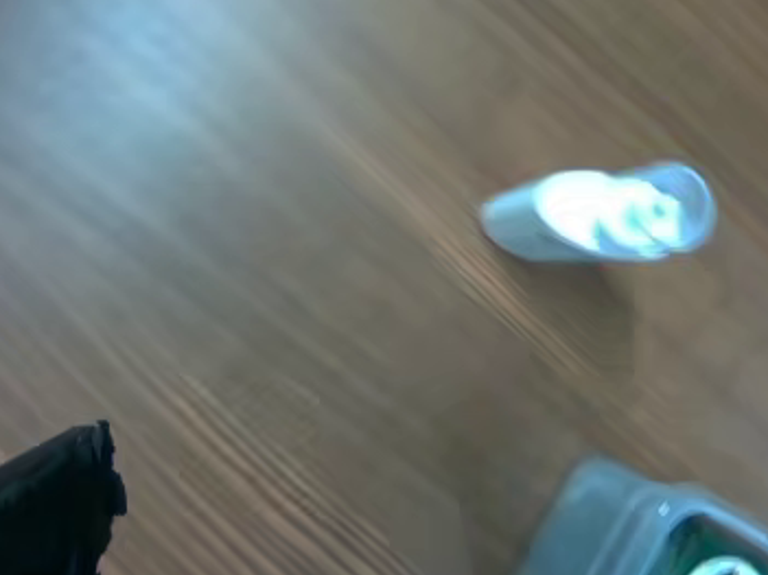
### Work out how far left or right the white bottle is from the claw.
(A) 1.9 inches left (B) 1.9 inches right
B

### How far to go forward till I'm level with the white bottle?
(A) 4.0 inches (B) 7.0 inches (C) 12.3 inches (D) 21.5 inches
B

